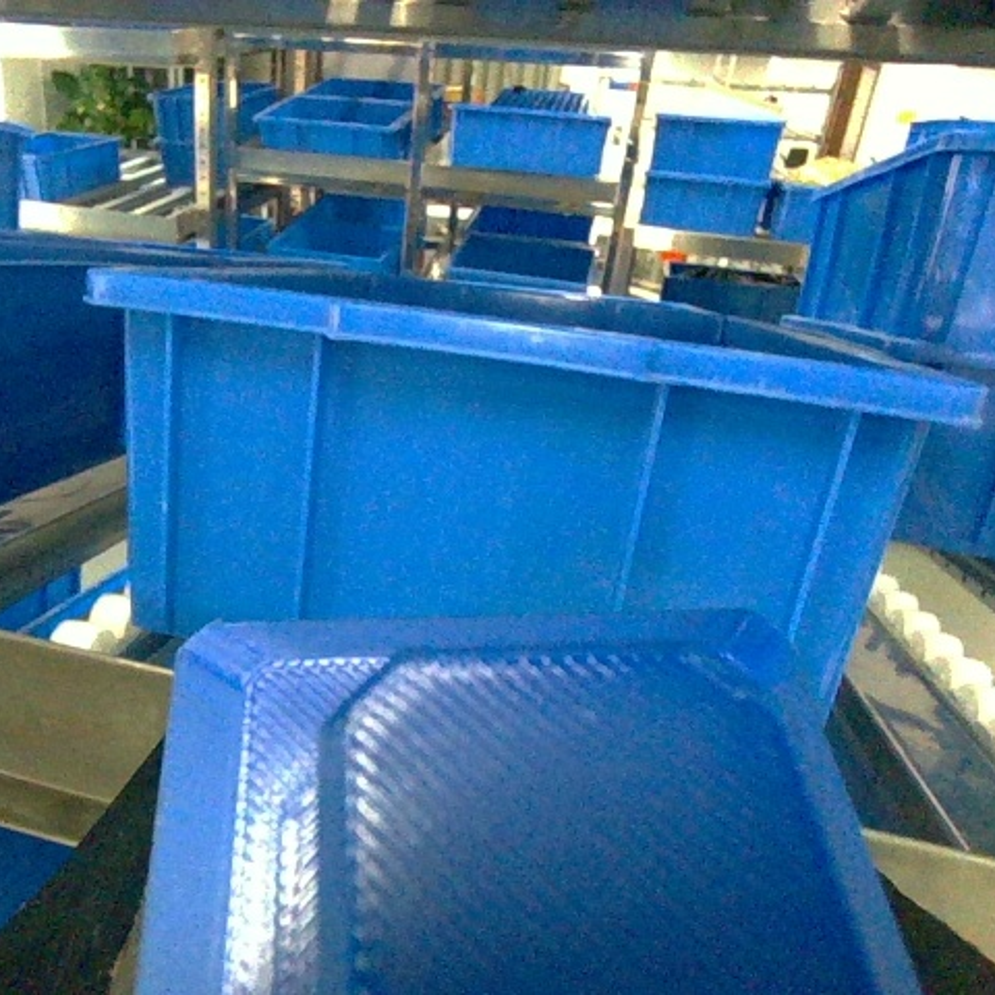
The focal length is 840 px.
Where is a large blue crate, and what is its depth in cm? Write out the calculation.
Pixel: (372, 446)
Endpoints: (129, 438), (894, 516)
Apparent size = √((894 - 129)² + (516 - 438)²) = 769 px
True size ≈ 30.6 cm
Distance from the camera = focal length · true size / apparent size = 840 · 30.6 / 769 = 33.4 cm
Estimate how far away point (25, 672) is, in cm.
35.4
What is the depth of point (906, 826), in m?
0.34
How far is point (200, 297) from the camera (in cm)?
32.1
